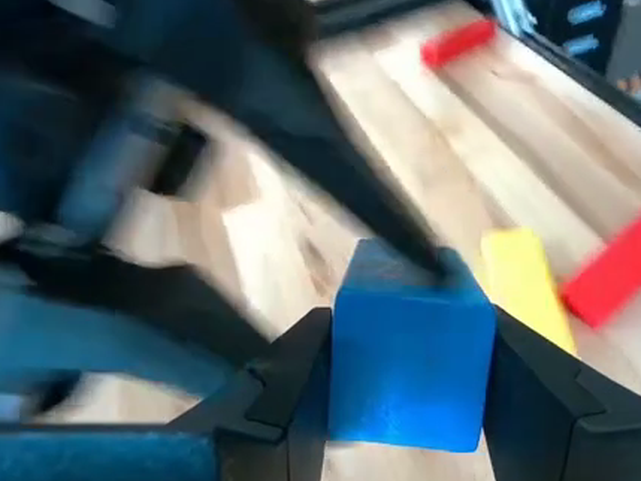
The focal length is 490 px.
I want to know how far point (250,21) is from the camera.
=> 0.09 metres
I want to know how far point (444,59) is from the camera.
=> 0.46 metres
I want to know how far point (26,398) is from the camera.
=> 0.12 metres
